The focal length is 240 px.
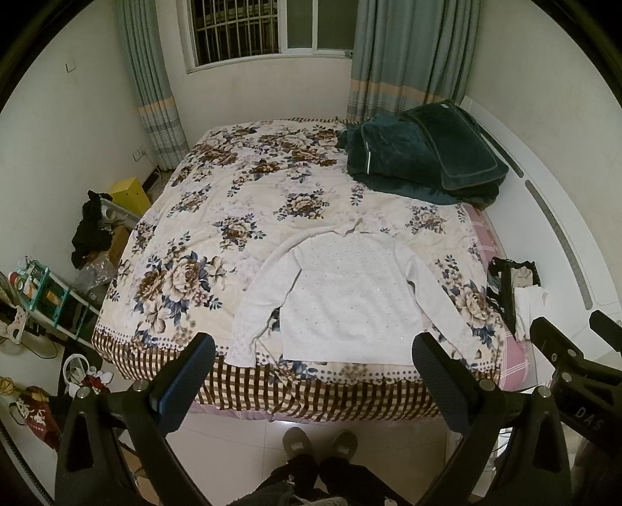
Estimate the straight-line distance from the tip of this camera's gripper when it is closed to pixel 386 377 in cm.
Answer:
62.5

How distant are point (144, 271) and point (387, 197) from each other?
115.1 cm

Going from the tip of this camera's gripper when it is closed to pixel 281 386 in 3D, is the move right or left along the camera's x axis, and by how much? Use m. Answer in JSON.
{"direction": "left", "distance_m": 0.081}

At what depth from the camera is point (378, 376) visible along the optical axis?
2.063 ft

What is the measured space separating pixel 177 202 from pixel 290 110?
4.079 ft

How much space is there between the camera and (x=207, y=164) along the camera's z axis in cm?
126.7

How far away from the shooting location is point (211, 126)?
1822 millimetres

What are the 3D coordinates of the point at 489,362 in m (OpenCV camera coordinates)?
(0.643, 0.356, 0.617)

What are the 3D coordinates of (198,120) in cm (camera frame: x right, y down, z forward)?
(-105.3, -134.4, 177.4)

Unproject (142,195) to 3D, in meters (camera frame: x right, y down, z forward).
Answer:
(-1.411, -0.575, 1.588)

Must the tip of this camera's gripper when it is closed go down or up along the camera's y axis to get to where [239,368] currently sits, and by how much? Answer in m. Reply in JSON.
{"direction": "down", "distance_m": 0.274}

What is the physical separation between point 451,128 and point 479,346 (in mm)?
1110

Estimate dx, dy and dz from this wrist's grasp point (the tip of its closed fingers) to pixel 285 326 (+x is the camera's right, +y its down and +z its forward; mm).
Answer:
(-75, 159, 581)

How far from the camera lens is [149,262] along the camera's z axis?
86.2 cm

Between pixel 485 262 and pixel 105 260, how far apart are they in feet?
7.225

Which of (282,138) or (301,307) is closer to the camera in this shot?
(301,307)

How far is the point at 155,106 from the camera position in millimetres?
1458

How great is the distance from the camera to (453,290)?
793 millimetres

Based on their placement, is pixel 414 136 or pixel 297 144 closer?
pixel 414 136

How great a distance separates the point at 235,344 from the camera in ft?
2.192

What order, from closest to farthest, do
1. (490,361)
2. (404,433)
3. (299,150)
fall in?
(490,361), (404,433), (299,150)

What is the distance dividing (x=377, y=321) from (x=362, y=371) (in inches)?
6.72

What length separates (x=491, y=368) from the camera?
0.604m

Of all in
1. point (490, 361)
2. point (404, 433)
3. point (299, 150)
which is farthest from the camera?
point (299, 150)

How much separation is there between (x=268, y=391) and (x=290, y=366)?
10.3cm

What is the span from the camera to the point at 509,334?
0.662 meters

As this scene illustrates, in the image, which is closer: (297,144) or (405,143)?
(405,143)
